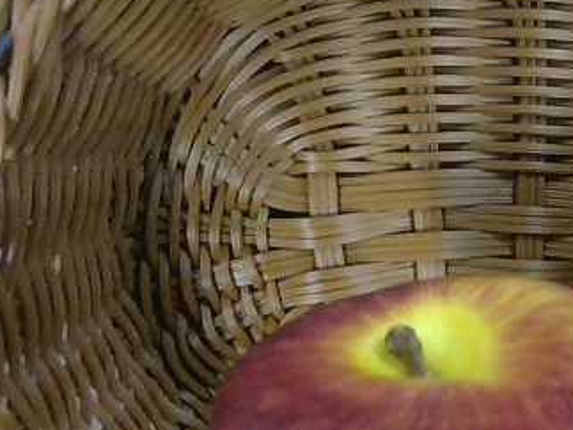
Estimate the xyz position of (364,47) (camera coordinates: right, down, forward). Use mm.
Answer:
(22, -48, 231)

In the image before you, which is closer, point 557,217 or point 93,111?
point 93,111

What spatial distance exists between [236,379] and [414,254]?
10.7 centimetres

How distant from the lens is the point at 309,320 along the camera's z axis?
0.506ft

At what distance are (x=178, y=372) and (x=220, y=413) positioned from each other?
0.349 ft

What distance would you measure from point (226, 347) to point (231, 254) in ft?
0.088

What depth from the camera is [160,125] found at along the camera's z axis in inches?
9.11

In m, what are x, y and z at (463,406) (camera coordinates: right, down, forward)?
(0.027, 0.029, 0.123)

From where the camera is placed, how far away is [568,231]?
0.240 meters

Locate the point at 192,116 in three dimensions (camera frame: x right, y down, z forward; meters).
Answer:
(-0.026, -0.027, 0.232)

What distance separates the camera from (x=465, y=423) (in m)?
0.120

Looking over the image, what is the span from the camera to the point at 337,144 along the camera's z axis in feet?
0.784

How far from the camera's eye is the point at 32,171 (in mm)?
192

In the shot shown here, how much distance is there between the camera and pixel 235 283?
0.241 meters

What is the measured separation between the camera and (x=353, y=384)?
132 mm

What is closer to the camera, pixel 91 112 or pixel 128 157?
pixel 91 112

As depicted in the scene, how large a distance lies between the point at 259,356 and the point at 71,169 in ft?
0.271

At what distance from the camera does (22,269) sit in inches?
7.71

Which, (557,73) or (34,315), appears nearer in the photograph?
(34,315)

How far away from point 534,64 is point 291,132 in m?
0.074
